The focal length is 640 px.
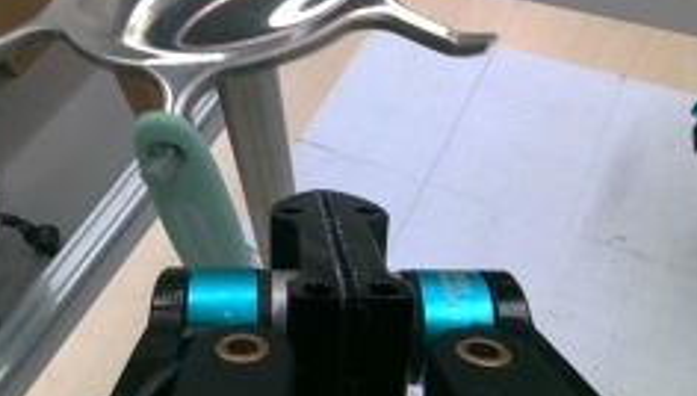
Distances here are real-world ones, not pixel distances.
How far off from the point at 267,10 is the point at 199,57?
0.71 inches

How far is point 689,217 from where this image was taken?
1.859ft

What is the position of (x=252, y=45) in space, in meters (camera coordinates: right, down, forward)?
(-0.020, -0.031, 0.132)

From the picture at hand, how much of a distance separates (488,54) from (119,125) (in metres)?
1.078

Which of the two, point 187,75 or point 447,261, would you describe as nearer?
point 187,75

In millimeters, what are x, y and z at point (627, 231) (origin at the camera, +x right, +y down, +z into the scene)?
(226, 28, 560)

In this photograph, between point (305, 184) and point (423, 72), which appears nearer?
point (305, 184)

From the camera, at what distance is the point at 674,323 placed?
51.3 centimetres

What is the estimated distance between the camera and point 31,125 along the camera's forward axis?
4.983ft

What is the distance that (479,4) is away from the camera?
761 mm

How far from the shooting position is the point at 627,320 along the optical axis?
0.514 meters

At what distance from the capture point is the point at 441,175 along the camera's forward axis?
599 mm

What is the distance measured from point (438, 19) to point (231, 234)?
0.661m

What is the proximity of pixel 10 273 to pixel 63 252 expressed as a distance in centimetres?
12.0

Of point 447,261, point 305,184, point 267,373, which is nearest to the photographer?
point 267,373

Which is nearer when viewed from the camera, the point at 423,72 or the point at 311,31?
the point at 311,31

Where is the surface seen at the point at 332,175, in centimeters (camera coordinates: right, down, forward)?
(-1.7, -2.0, 60.3)

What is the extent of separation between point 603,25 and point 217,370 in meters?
0.751

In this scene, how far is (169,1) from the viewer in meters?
0.138

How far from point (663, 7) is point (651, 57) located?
108.7cm

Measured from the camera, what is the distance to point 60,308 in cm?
122.5

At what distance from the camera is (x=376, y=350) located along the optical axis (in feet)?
0.281

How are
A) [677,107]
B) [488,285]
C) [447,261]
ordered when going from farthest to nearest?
1. [677,107]
2. [447,261]
3. [488,285]
